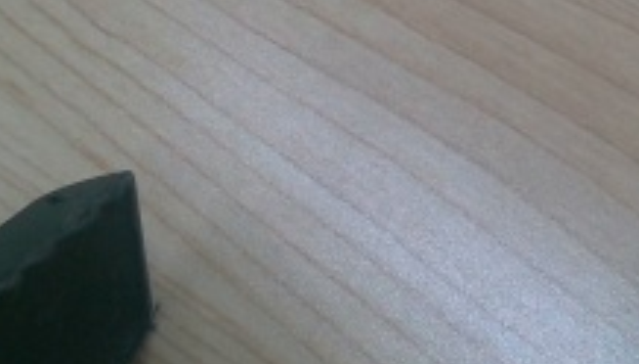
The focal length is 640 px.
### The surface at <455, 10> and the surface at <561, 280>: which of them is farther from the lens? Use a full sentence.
Looking at the surface at <455, 10> and the surface at <561, 280>, the one further back is the surface at <455, 10>.

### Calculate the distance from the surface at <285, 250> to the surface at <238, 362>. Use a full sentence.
The distance separating the surface at <285, 250> and the surface at <238, 362> is roughly 0.7 inches.

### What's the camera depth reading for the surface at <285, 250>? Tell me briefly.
The surface at <285, 250> is at a depth of 4.1 inches.

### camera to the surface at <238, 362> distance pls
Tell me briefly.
The surface at <238, 362> is at a depth of 3.9 inches.

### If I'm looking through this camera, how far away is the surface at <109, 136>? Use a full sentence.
From the lens, the surface at <109, 136> is about 4.6 inches away.

